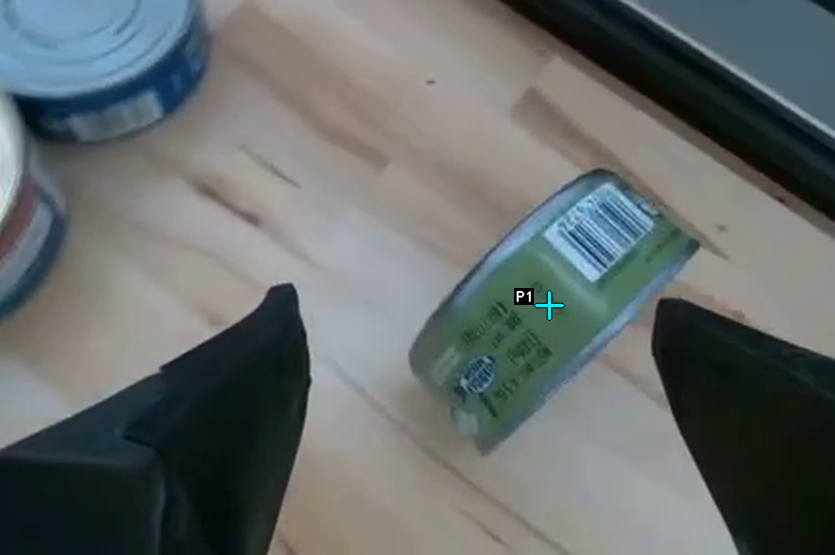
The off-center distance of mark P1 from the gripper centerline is 1.6 cm right.
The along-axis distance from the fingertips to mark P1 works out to 3.1 cm.
